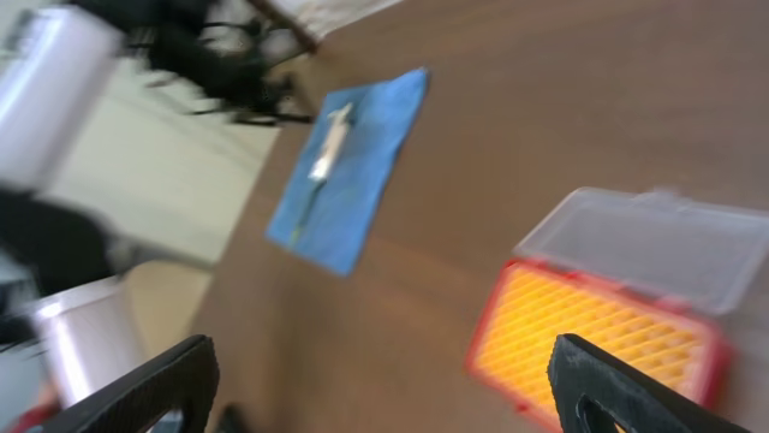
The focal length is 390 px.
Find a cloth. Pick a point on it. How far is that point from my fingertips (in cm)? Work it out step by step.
Where the fingertips would meet: pixel (383, 339), depth ≈ 9.9 cm
Cloth: pixel (386, 101), depth ≈ 60.2 cm
Forward = object depth - fingertip depth = 60.2 - 9.9 = 50.3 cm
Right of the fingertips ≈ 0.6 cm
Down from the fingertips ≈ -21.0 cm
Total distance = √(forward² + right² + down²) = √(50.3² + 0.6² + (-21.0)²) = 54.5 cm
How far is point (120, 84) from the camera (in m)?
1.329
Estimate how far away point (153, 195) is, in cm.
142.4
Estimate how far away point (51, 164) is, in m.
0.361
